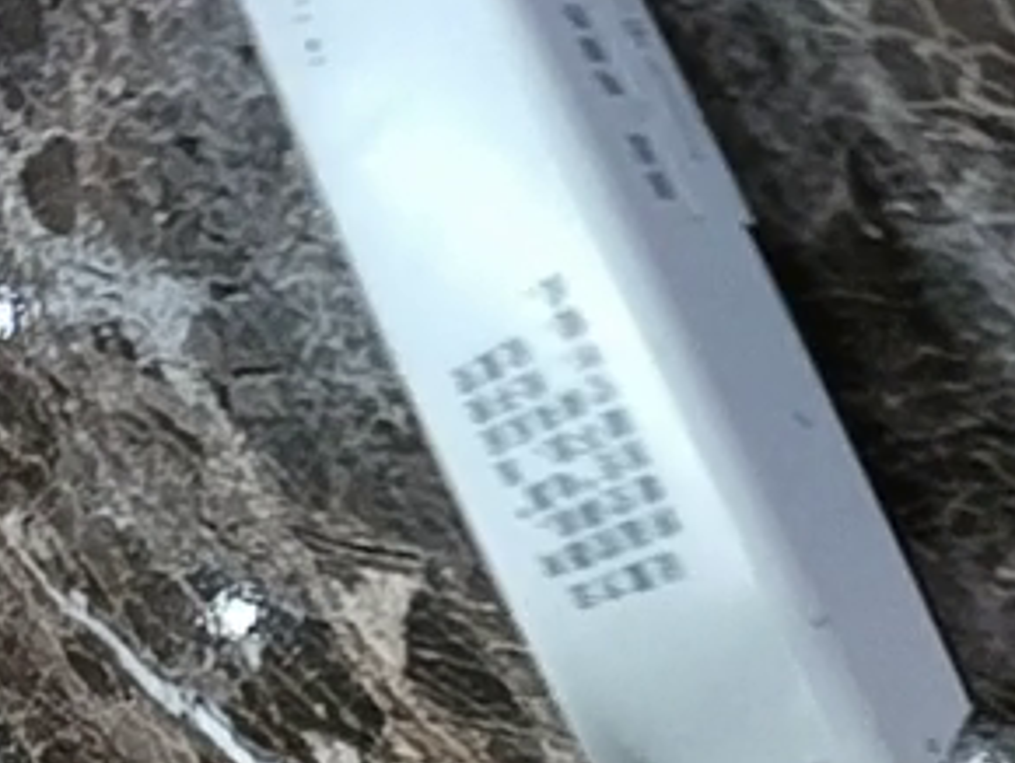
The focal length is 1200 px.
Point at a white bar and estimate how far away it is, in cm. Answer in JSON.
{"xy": [635, 439], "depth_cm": 9.4}
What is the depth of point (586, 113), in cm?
9.6
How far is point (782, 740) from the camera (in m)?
0.09
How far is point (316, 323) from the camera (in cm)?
14.7
